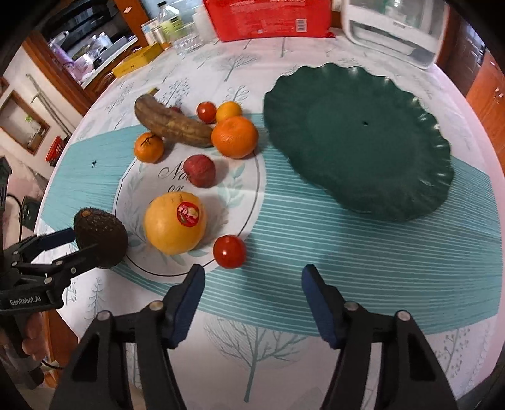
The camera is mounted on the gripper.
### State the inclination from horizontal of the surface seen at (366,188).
23°

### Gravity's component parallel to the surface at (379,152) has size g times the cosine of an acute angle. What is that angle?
89°

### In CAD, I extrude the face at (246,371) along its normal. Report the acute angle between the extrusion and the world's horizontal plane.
90°

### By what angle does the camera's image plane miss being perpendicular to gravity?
24°

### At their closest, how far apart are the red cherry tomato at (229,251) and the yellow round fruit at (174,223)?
12 mm

